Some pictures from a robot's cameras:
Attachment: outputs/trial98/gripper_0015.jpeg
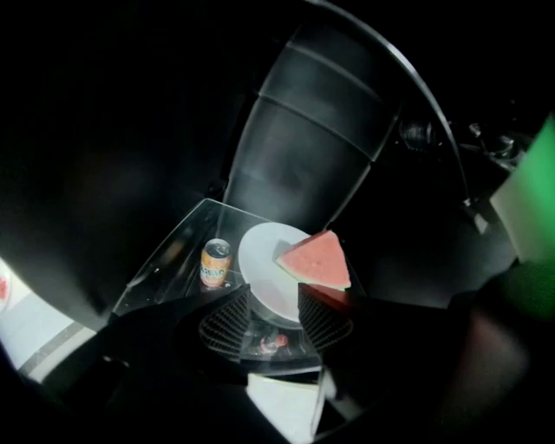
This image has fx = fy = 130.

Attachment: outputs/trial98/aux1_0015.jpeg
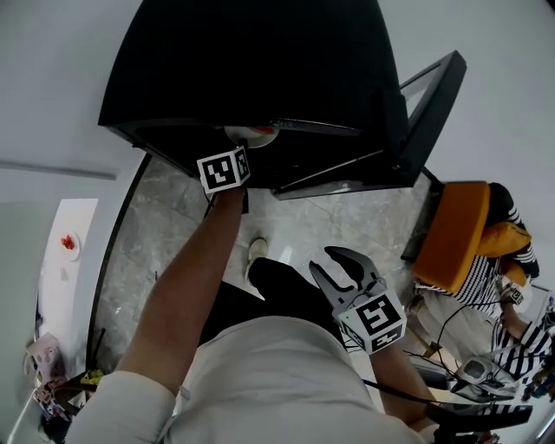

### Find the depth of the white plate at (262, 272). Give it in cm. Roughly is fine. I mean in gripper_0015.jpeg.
14 cm from the camera.

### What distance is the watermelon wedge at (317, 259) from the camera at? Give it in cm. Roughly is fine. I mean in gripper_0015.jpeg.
About 14 cm.

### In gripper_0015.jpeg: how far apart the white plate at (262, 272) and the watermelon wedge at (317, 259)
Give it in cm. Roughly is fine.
That's roughly 6 cm.

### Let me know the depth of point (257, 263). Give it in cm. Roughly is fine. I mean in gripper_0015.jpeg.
I'd say 14 cm.

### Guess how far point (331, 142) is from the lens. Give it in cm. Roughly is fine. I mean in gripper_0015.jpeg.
23 cm or so.

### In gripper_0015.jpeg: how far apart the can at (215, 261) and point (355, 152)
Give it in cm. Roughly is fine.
Estimated: 37 cm.

